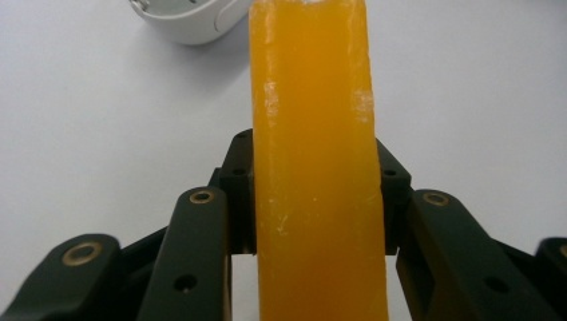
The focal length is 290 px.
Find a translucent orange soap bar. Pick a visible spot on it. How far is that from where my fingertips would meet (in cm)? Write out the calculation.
Where the fingertips would meet: pixel (309, 165), depth ≈ 11.2 cm
Translucent orange soap bar: pixel (320, 228), depth ≈ 7.4 cm
Forward = object depth - fingertip depth = 7.4 - 11.2 = -3.8 cm
Right of the fingertips ≈ -0.1 cm
Down from the fingertips ≈ 1.5 cm
Total distance = sqrt(forward^2 + right^2 + down^2) = sqrt((-3.8)^2 + (-0.1)^2 + 1.5^2) = 4.1 cm
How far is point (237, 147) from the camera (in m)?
0.10
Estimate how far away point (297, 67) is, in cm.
7.8
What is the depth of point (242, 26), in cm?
23.4
